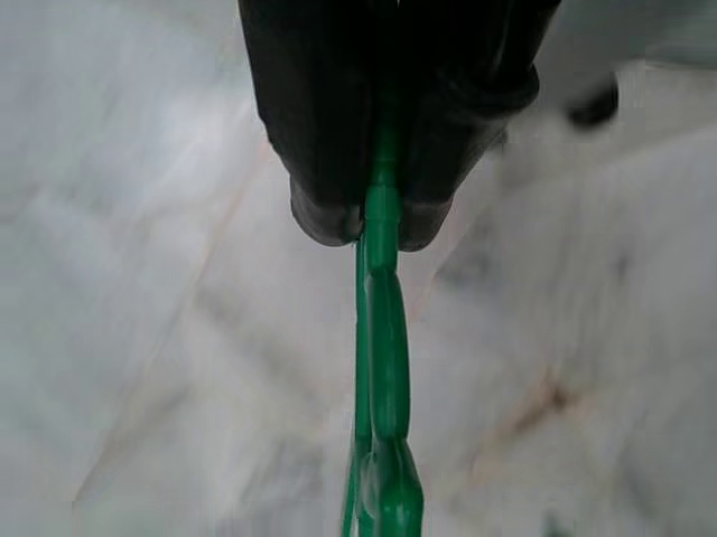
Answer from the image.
Of the spot at pixel (425, 232) and the spot at pixel (174, 328), which is a longer way from the camera?

That's the spot at pixel (174, 328).

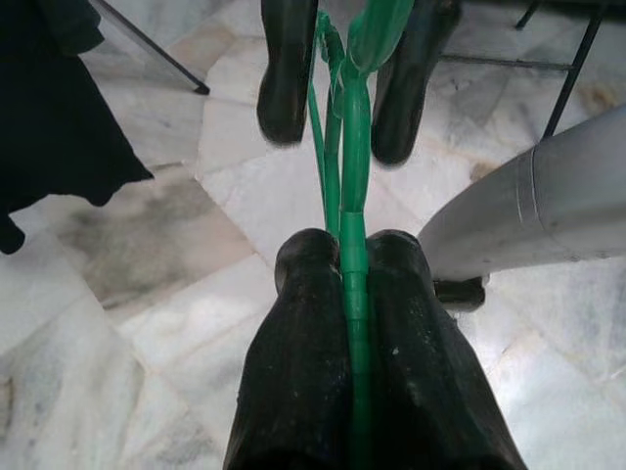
Of the spot at pixel (232, 147) and the spot at pixel (56, 435), which is a longer way from the camera?

That's the spot at pixel (232, 147).

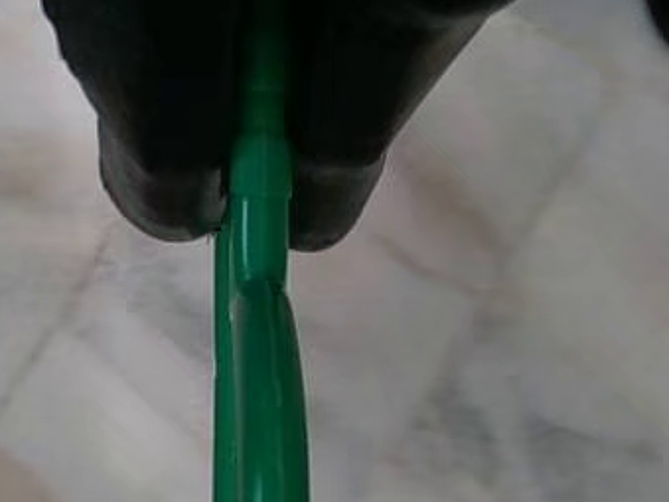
Of the spot at pixel (162, 485) and the spot at pixel (208, 190), which is a longer way from the camera?

That's the spot at pixel (162, 485).

